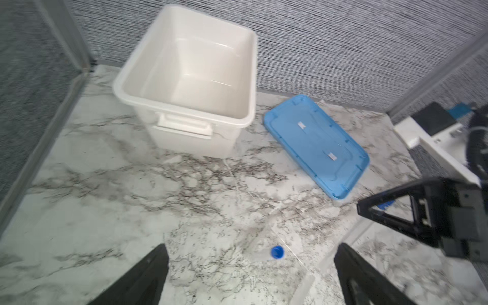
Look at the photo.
**Find the blue lid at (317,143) in the camera frame (x right, y down, z forward) and report its coordinates in inches.**
(8.7, -1.6, 22.2)

